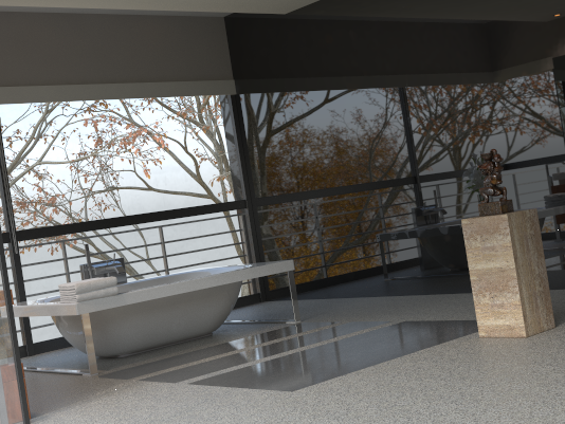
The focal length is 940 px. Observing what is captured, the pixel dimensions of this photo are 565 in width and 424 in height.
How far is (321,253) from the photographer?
9046 millimetres

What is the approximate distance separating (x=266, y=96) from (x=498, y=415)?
20.3ft

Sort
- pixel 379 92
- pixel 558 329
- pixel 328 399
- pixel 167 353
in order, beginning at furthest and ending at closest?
1. pixel 379 92
2. pixel 167 353
3. pixel 558 329
4. pixel 328 399

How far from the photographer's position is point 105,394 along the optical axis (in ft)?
18.0

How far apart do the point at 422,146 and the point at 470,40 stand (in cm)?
100

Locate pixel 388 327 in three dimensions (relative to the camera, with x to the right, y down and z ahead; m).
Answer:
(0.73, 0.79, 6.48)

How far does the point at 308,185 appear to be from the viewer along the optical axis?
29.8 ft

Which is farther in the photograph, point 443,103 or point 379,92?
point 379,92

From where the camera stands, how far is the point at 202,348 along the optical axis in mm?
6873

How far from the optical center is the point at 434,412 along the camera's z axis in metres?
3.81

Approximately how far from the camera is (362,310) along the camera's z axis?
770cm

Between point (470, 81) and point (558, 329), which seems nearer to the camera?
point (558, 329)

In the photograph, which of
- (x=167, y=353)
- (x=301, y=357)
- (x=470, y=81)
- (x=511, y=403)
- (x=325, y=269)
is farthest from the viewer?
(x=325, y=269)

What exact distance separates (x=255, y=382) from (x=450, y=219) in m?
3.19

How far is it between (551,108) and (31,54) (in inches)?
177

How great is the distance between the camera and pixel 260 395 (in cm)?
473

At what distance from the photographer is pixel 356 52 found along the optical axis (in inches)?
330

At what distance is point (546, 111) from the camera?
22.9 ft

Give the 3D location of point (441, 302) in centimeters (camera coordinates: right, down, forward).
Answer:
(125, 71, 738)

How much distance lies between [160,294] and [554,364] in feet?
10.4

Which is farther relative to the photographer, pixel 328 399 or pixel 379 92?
pixel 379 92

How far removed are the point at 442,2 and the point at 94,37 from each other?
3272 mm

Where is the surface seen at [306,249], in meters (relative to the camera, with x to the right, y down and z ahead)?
(0.23, 0.36, 9.20)
